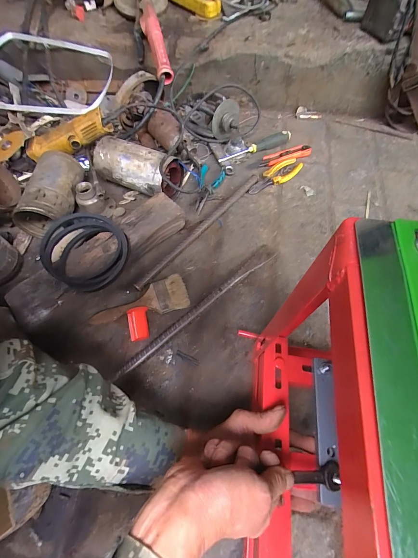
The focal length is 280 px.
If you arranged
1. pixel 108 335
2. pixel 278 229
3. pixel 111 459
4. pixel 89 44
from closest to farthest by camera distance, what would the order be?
pixel 111 459, pixel 108 335, pixel 278 229, pixel 89 44

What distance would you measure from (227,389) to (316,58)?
2.739ft

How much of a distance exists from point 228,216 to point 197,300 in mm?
228

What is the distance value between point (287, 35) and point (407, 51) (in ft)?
0.974

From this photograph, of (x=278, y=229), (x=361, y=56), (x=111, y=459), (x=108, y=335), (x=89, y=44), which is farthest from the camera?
(x=89, y=44)

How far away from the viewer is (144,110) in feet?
2.310

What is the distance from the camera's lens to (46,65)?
0.824m

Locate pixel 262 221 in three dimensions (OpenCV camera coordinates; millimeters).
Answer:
(125, -134, 644)

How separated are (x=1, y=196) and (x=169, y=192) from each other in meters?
0.375

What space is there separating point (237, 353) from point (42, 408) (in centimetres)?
32.1

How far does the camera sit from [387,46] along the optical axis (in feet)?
2.217

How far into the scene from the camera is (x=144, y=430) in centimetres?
32.4

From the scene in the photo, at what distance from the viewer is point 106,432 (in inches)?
11.75

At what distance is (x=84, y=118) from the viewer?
0.660m

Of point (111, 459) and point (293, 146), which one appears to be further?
point (293, 146)

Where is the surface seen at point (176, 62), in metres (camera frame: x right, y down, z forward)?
(-0.093, -0.609, 0.780)

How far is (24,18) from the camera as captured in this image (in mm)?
865

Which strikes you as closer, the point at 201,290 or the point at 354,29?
the point at 201,290

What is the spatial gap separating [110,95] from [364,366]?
3.182 ft

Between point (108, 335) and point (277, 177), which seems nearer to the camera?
point (108, 335)

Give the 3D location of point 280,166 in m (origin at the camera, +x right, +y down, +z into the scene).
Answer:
(0.184, -0.289, 0.713)

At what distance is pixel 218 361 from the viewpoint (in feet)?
1.638

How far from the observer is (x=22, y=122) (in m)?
0.789
